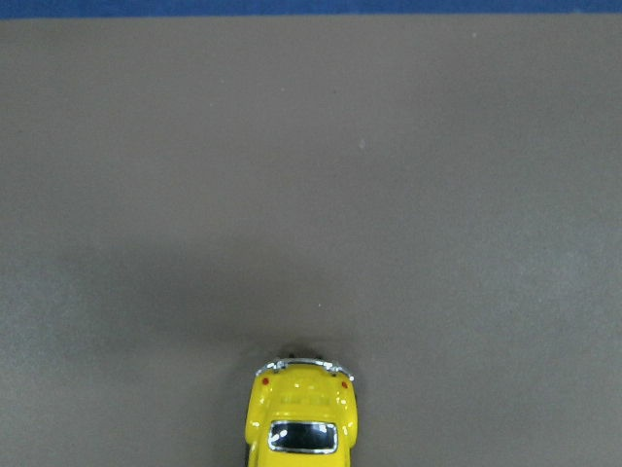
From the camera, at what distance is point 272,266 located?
208 millimetres

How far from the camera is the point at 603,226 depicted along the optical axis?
0.212 meters

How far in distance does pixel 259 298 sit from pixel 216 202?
48 millimetres

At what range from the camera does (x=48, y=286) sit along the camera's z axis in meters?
0.206

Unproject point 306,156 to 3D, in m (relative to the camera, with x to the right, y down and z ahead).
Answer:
(-0.002, -0.034, 0.204)

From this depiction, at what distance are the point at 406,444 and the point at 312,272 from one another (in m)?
0.094

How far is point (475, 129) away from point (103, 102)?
16.8 centimetres

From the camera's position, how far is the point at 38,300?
0.207 m

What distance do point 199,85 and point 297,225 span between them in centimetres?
7.6

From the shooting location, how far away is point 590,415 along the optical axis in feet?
0.709

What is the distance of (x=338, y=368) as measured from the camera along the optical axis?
7.86 inches

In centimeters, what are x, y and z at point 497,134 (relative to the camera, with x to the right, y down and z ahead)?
(8.5, -4.5, 20.6)

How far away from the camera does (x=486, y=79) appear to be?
0.203 m

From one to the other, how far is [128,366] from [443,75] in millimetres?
197

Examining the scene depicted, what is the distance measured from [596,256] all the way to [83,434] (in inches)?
10.12

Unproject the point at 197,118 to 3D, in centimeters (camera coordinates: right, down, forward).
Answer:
(-5.1, -5.1, 20.1)

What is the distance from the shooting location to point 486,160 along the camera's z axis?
207 millimetres

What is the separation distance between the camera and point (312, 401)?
0.593ft
